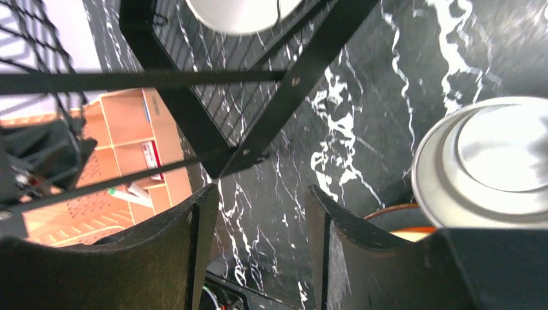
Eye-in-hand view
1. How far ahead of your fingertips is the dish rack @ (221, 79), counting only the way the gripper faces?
~7.1 centimetres
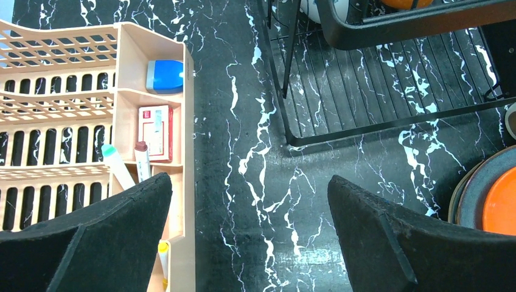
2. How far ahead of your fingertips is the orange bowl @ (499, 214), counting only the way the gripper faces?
~5.0 centimetres
